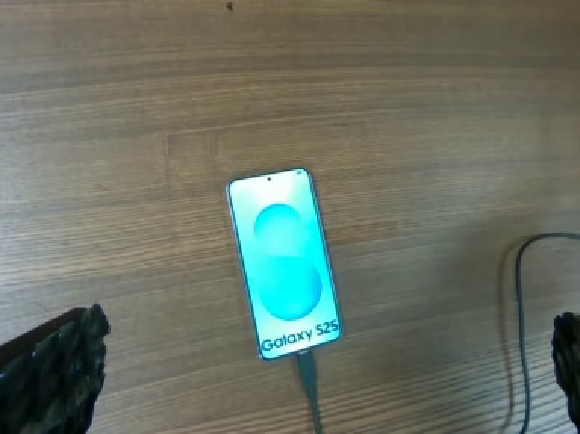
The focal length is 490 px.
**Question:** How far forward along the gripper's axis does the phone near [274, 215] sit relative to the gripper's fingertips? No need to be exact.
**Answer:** 11 in ahead.

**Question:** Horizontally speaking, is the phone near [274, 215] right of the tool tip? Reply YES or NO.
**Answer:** NO

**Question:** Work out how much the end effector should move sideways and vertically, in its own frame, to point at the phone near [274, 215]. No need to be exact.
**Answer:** Shift 2 in to the left and 6 in down.

